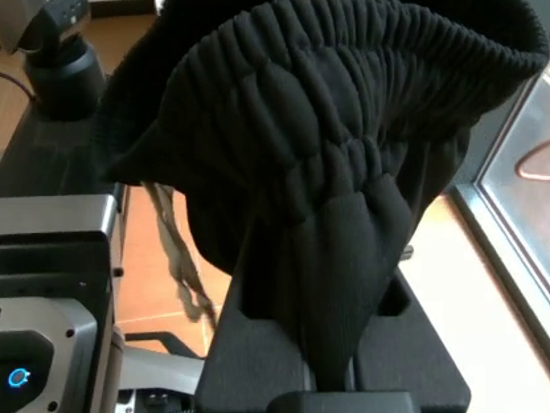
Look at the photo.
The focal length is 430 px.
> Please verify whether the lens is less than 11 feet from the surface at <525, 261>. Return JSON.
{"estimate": true}
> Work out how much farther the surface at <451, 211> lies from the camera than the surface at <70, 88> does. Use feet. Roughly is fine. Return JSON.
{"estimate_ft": 4}
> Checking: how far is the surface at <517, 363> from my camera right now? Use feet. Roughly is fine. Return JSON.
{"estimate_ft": 4}
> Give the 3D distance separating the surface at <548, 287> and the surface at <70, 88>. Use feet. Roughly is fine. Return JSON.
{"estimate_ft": 5}
